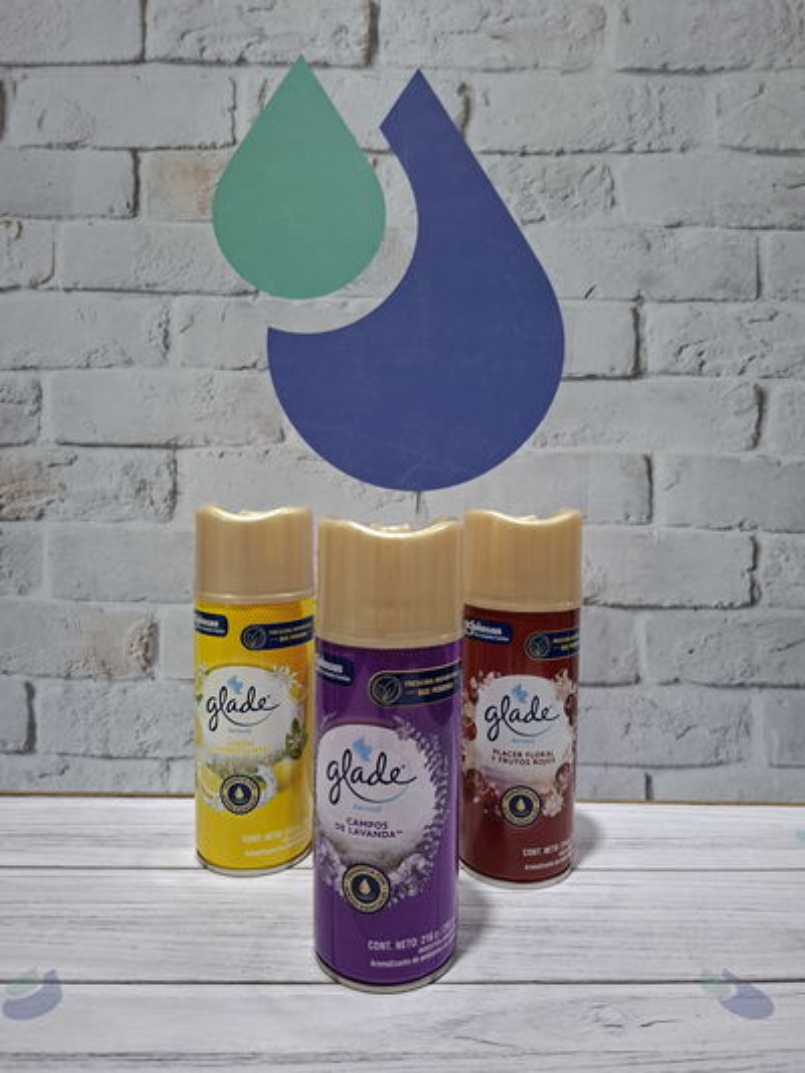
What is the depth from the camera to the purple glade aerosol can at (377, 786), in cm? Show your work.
Edges: (385, 526), (385, 990)
True size parallel to the image plane ~ 18.8 cm
Size in the image = 990 - 526 = 464 px
Focal length ~ 710 px
Distance = focal length * true size / size in the image = 710 * 18.8 / 464 = 28.8 cm
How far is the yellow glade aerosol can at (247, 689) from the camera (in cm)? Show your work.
Edges: (253, 511), (253, 874)
True size parallel to the image plane ~ 18.6 cm
Size in the image = 874 - 511 = 363 px
Distance = focal length * true size / size in the image = 710 * 18.6 / 363 = 36.4 cm
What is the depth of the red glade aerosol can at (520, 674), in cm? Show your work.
Edges: (522, 518), (520, 885)
True size parallel to the image plane ~ 18.5 cm
Size in the image = sqrt((522 - 520)**2 + (885 - 518)**2) = 367 px
Distance = focal length * true size / size in the image = 710 * 18.5 / 367 = 35.8 cm
